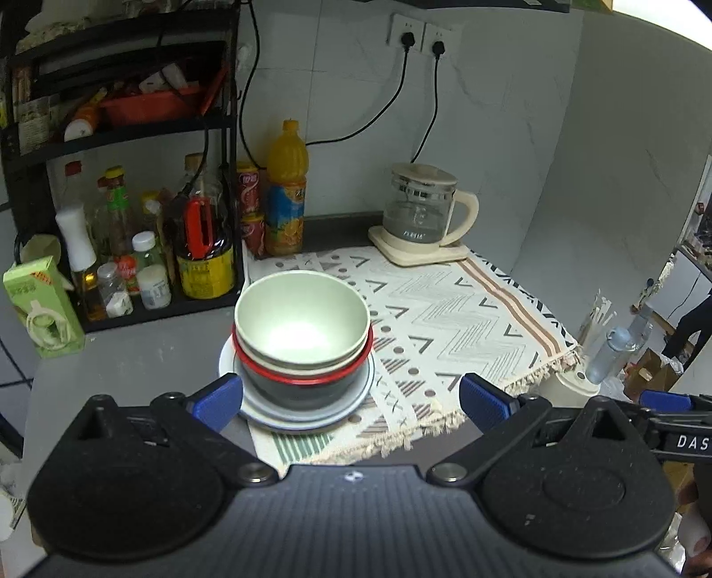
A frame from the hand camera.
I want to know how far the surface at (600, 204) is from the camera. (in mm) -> 886 millimetres or so.
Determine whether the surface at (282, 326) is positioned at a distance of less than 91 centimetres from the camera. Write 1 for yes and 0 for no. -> 1
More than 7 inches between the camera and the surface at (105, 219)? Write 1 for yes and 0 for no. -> 1
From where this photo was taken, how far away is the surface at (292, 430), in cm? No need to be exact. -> The camera is 35 centimetres from the surface at (292, 430).
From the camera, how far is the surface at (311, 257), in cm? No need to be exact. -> I'd estimate 69 centimetres.
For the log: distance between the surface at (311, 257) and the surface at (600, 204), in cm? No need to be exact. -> Best guess: 100 centimetres.
